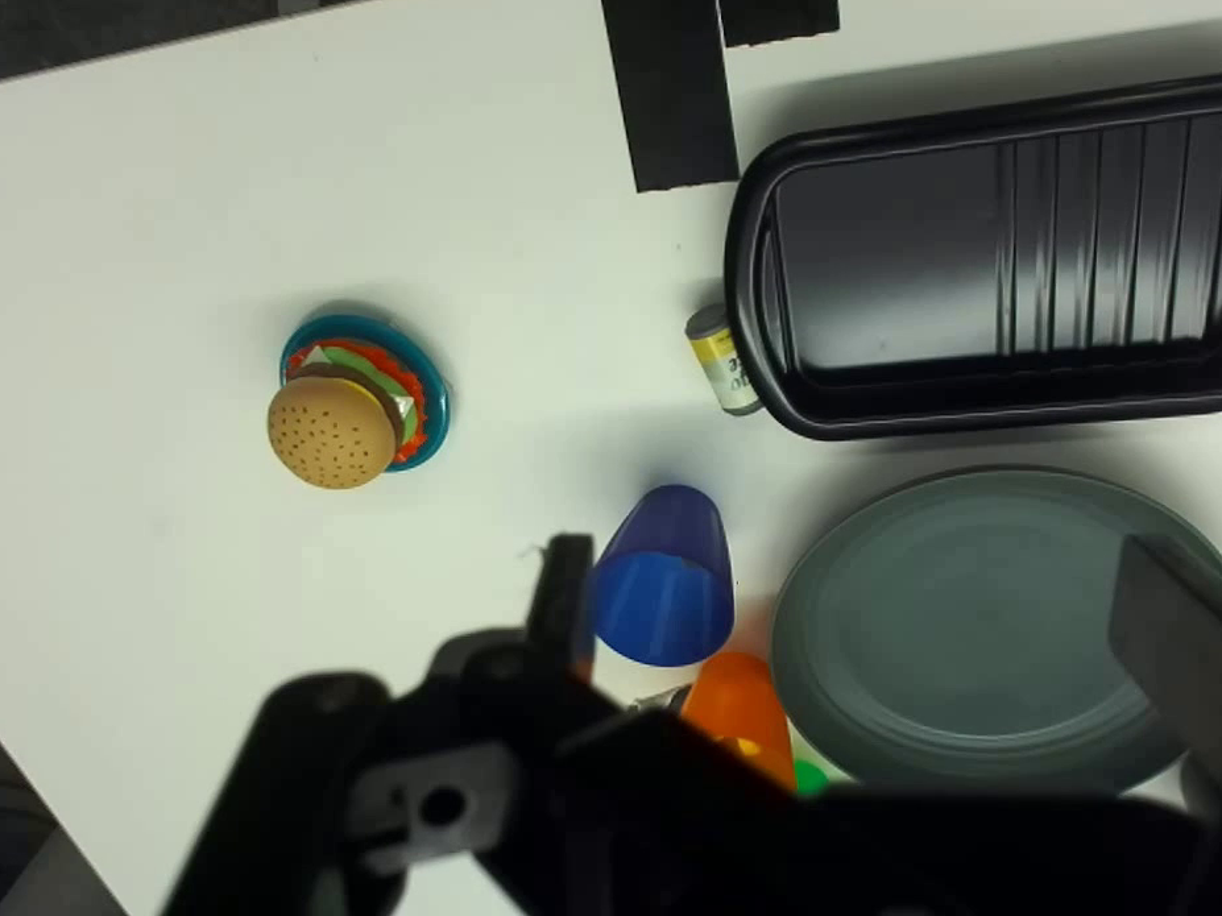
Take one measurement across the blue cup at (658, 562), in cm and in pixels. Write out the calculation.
True size ≈ 9.5 cm
Edges: (652, 491), (669, 665)
Size in pixels = √((669 - 652)² + (665 - 491)²) = 175 px
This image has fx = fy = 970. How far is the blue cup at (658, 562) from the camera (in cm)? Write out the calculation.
Distance = focal length · true size / size in pixels = 970 · 9.5 / 175 = 52.7 cm
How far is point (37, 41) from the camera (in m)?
1.275
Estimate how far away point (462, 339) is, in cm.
52.5
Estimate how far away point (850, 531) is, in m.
0.540
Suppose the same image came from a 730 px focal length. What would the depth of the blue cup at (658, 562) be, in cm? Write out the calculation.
Distance = focal length · true size / size in pixels = 730 · 9.5 / 175 = 39.6 cm
